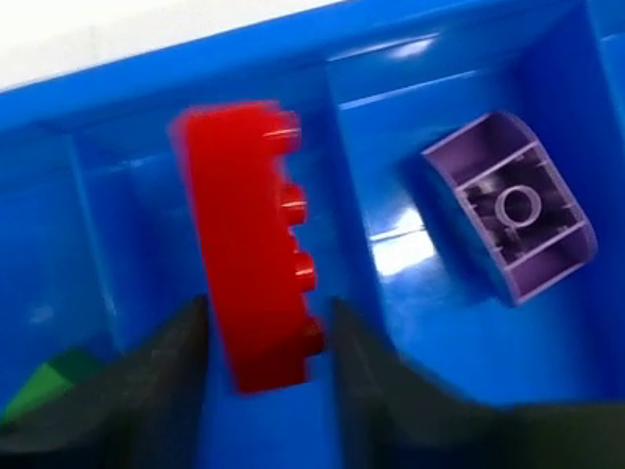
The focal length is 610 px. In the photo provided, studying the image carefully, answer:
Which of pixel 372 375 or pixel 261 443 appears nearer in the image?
pixel 372 375

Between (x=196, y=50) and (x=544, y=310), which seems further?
(x=544, y=310)

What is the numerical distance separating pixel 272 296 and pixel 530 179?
0.115 metres

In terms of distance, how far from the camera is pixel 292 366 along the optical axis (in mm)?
133

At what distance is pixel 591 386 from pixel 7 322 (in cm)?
23.1

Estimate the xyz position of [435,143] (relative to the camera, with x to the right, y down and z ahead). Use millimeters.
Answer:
(48, -36, 240)

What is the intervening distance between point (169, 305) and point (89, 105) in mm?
98

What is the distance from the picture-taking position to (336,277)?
24.0 centimetres

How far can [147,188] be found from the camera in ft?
0.788

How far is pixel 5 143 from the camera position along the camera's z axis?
0.178 meters

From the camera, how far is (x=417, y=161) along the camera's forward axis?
0.788 feet

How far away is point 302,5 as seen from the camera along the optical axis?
247 millimetres

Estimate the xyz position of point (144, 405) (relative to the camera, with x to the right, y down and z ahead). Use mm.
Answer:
(-23, 24, 84)

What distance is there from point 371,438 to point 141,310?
0.523 ft

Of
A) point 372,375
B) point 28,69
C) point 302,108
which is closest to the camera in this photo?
point 372,375

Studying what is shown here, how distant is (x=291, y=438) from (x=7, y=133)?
0.150 meters

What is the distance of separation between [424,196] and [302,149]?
5.1 centimetres

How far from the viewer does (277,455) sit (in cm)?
23.8

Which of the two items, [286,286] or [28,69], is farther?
[28,69]

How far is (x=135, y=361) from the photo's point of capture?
0.328ft

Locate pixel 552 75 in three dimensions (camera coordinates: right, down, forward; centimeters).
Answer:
(8.4, -5.6, 21.6)

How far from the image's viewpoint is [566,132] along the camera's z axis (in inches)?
8.51

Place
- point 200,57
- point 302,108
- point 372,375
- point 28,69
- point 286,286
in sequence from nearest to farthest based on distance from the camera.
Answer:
1. point 372,375
2. point 286,286
3. point 200,57
4. point 302,108
5. point 28,69
